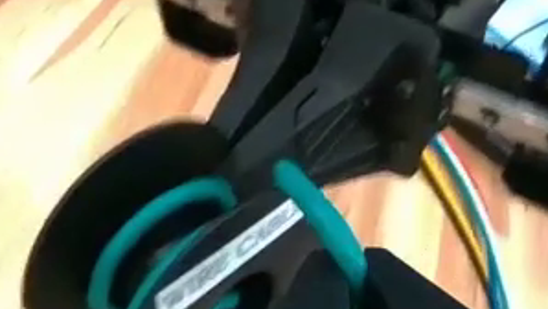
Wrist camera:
Question: How far back from the lens is the white printed label at pixel (225, 256)? Answer in cm.
Answer: From the viewpoint of this photo, the white printed label at pixel (225, 256) is 11.3 centimetres away.

Question: What distance is the surface at (173, 219) from the camera at? Answer in cm.
Answer: The distance from the camera to the surface at (173, 219) comes out to 13.7 centimetres.

Question: I need to know which is nearer the camera, the surface at (146, 137) or the surface at (306, 10).
Answer: Looking at the surface at (146, 137) and the surface at (306, 10), what sits nearer the lens is the surface at (146, 137).

Question: Distance between the white printed label at pixel (225, 256) and the surface at (471, 278) please
Answer in cm.
Answer: In the real scene, the white printed label at pixel (225, 256) and the surface at (471, 278) are separated by 40.1 centimetres, point to point.

Question: How much larger is the depth of the surface at (48, 114) than that of the surface at (63, 298)? Answer in cm.
Answer: Compared with the surface at (63, 298), the surface at (48, 114) is farther from the lens by 20.6 centimetres.

